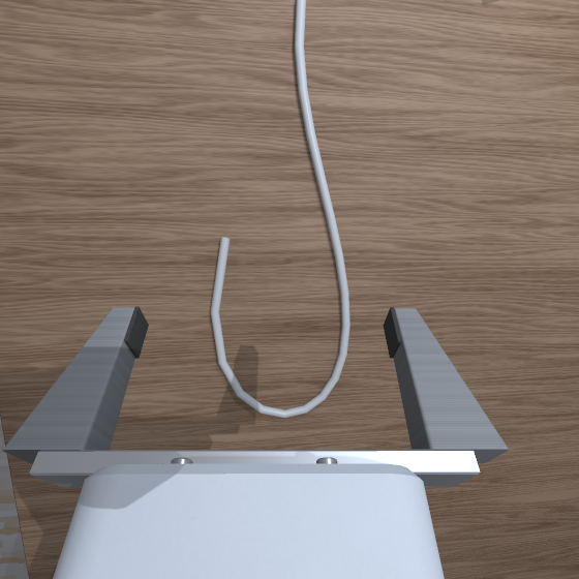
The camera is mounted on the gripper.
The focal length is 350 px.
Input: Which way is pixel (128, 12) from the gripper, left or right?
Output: left
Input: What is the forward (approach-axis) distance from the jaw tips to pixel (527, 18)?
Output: 0.252 meters
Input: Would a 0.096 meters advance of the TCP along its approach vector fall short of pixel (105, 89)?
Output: yes
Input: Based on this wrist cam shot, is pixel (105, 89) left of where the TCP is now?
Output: yes
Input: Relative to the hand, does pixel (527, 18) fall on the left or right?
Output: right
